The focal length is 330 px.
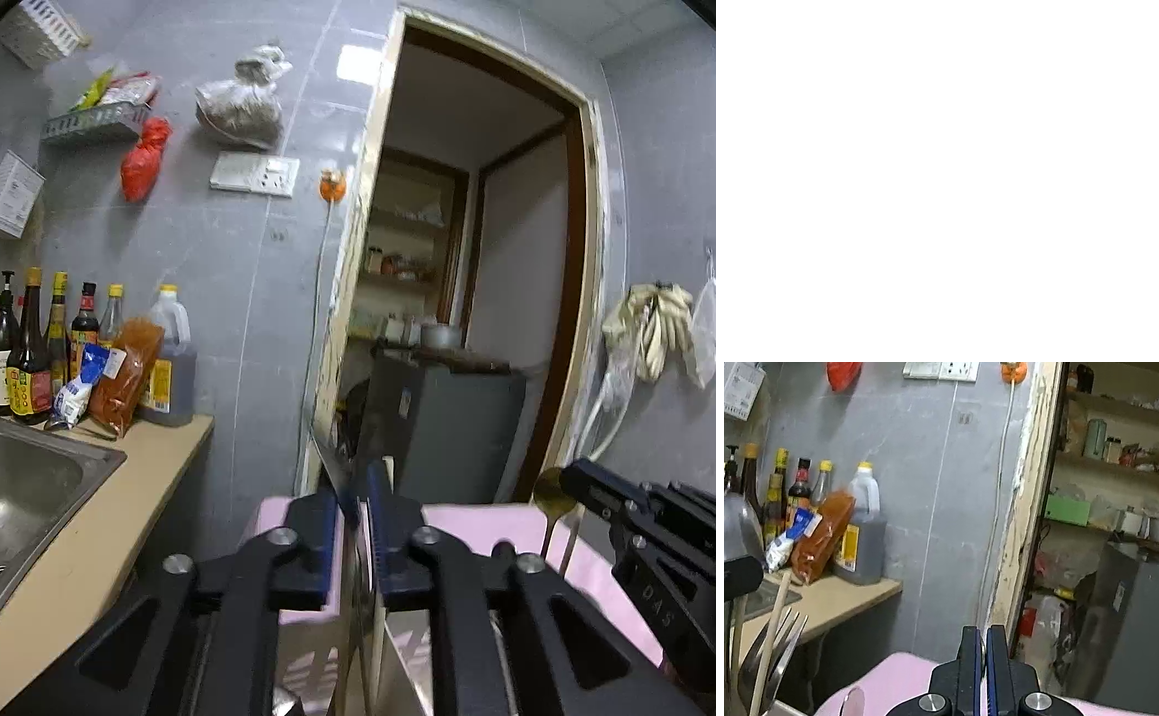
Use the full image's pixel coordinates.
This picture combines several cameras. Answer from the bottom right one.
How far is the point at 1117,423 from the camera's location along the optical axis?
5.693 feet

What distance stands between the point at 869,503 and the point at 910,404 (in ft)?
0.798

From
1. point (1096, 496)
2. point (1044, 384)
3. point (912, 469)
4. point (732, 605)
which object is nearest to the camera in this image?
point (732, 605)

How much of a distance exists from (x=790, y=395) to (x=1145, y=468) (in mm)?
1798

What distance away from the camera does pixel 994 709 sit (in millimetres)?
77

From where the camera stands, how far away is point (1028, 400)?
629 millimetres

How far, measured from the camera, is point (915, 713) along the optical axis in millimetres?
74

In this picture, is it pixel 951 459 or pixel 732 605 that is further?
pixel 951 459

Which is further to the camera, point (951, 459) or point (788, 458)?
point (788, 458)

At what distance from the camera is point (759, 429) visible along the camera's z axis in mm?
822

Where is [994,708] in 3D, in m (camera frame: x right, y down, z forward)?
(0.013, 0.043, 0.077)

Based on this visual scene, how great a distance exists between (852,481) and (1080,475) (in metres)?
1.546

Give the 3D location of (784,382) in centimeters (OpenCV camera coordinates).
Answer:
(-48.2, -46.6, 84.1)

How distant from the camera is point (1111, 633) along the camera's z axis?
1016 mm

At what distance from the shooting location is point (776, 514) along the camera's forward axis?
751mm

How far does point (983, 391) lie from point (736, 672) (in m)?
0.665

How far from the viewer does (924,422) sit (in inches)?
27.68

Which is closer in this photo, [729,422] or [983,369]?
[983,369]

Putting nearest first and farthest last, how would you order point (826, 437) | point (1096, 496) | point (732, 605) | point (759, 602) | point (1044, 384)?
point (732, 605) < point (759, 602) < point (1044, 384) < point (826, 437) < point (1096, 496)

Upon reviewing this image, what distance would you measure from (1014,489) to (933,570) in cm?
24.7

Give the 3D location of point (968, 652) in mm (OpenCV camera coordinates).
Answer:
(8, 36, 102)

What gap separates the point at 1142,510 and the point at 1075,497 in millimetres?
433

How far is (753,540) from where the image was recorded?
0.159 m
